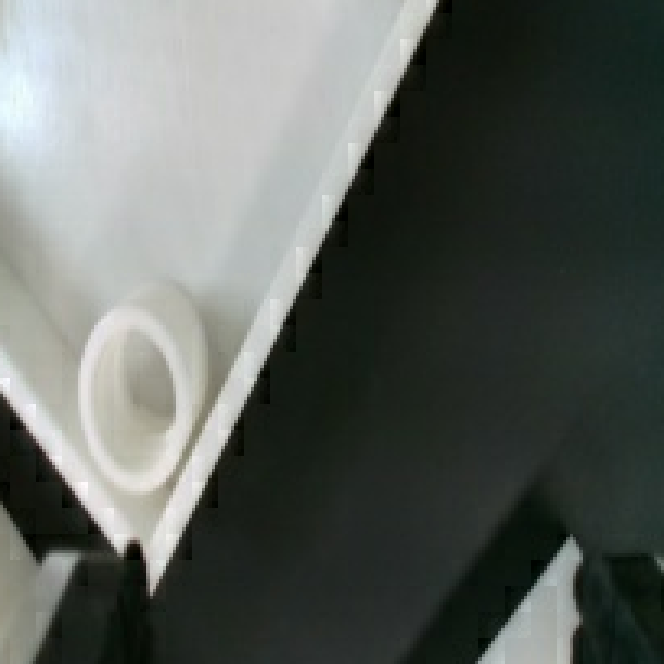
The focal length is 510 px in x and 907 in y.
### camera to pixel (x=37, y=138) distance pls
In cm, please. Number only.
17.0

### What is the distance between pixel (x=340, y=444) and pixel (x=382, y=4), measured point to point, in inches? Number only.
3.3

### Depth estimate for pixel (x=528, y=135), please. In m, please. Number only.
0.170

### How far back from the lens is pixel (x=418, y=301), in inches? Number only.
6.9

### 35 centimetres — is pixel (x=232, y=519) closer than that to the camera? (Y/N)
Y

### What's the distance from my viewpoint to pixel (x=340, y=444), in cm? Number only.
18.2

